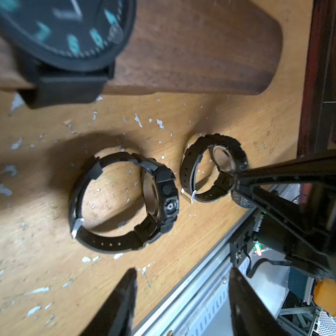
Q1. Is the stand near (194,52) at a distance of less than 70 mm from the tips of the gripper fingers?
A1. No.

